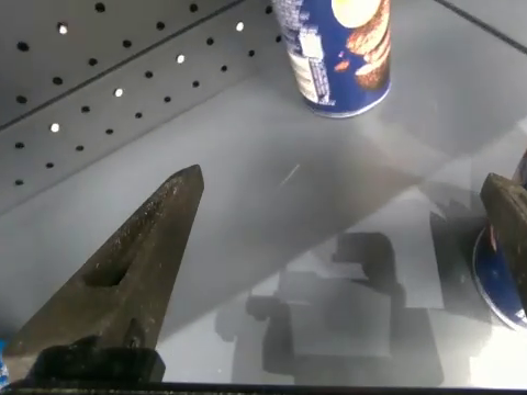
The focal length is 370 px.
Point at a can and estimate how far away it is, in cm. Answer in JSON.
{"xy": [334, 29], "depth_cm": 19.4}
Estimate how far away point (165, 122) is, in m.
0.29
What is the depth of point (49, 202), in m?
0.27
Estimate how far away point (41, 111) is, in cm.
23.9
